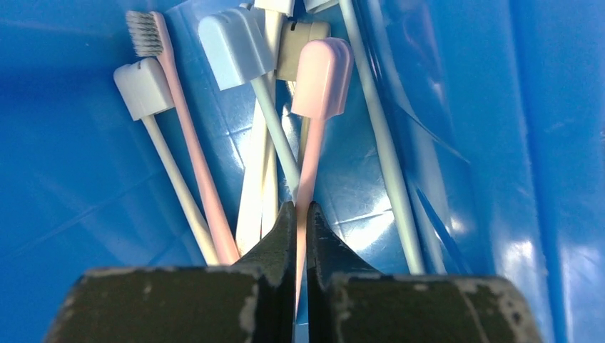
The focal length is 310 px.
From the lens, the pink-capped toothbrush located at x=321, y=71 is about 4.2 inches away.
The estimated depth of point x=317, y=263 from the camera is 3.1 inches.
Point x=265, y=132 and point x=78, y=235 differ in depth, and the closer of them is point x=78, y=235.
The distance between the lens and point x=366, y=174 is 6.6 inches.
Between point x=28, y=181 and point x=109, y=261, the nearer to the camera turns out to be point x=28, y=181.
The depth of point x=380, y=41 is 5.5 inches.
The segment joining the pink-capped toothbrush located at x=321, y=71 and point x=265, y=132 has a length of 2.1 inches.
